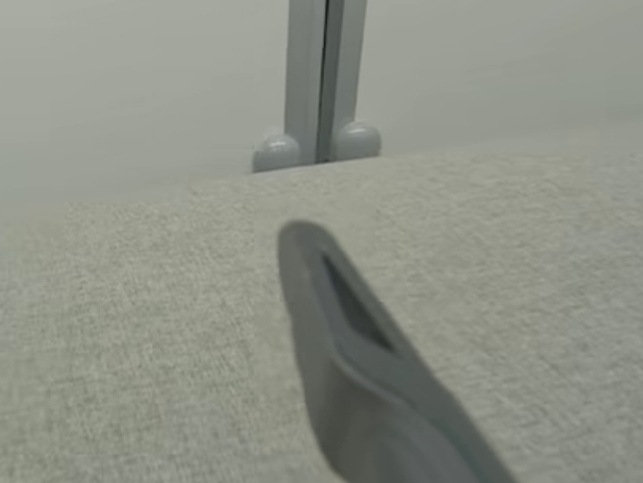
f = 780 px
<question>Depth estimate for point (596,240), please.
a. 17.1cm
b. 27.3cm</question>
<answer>b. 27.3cm</answer>
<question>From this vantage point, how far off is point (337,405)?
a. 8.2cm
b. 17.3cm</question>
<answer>a. 8.2cm</answer>
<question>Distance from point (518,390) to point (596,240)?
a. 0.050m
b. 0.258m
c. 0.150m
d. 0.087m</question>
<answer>d. 0.087m</answer>
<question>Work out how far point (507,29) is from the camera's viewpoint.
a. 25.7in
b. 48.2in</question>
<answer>a. 25.7in</answer>
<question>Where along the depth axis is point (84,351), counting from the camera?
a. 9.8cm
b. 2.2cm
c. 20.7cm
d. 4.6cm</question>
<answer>c. 20.7cm</answer>
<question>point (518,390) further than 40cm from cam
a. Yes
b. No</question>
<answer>b. No</answer>
